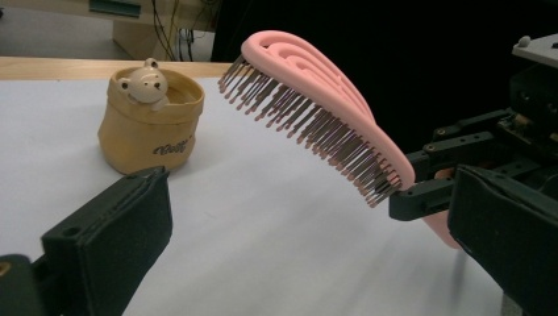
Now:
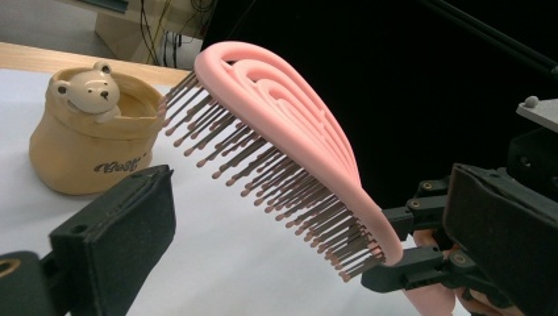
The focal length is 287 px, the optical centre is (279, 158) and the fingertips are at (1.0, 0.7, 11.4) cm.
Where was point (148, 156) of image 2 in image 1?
[193, 137]
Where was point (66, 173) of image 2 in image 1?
[131, 158]
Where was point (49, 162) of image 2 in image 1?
[117, 150]
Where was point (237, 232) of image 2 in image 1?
[278, 194]
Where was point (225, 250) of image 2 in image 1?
[270, 210]
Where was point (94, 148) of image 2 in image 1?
[151, 133]
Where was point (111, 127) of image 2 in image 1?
[163, 113]
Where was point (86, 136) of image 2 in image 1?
[144, 123]
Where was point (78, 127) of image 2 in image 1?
[137, 116]
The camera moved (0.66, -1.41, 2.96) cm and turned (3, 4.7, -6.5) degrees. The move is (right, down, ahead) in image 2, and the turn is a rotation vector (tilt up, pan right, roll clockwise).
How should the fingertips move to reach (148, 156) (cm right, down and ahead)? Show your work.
Same point in image 1: (193, 137)
Lens distortion: small
Without the rotation = (193, 137) rotated by (-3, -4.7, 6.5) degrees = (169, 140)
Disparity in x = 169 - 148 = 21 px
Pixels from centre = 169 - 279 = -110 px
Depth = (focal length * move right - pixels from centre * move ahead) / disparity = (287 * 0.66 - (-110) * 2.96) / 21 = (189.42 - (-325.6)) / 21 = 515.02 / 21 = 24.5 cm
Right of the camera = (x - centre x) * depth / focal length = (148 - 279) * 24.5 / 287 = -11.2 cm
Down from the camera = (y - centre y) * depth / focal length = (156 - 158) * 24.5 / 287 = -0.2 cm
Offset = (right, down, depth) - fingertips = (-11.2, -0.2, 24.5) - (1.0, 0.7, 11.4) = (-12.2, -0.9, 13.1) cm
Would closing now pinch that exact spot? no
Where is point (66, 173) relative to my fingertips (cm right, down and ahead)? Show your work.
Same point in image 1: (131, 158)
Lens distortion: small
Without the rotation = (131, 158) rotated by (-3, -4.7, 6.5) degrees = (100, 154)
Disparity in x = 100 - 66 = 34 px
Pixels from centre = 100 - 279 = -179 px
Depth = (focal length * move right - pixels from centre * move ahead) / disparity = (287 * 0.66 - (-179) * 2.96) / 34 = (189.42 - (-529.84)) / 34 = 719.26 / 34 = 21.2 cm
Right of the camera ≈ -16.0 cm
Down from the camera ≈ 1.1 cm
Offset = (right, down, depth) - fingertips = (-16.0, 1.1, 21.2) - (1.0, 0.7, 11.4) = (-17.0, 0.4, 9.8) cm
Would closing now pinch that exact spot? no
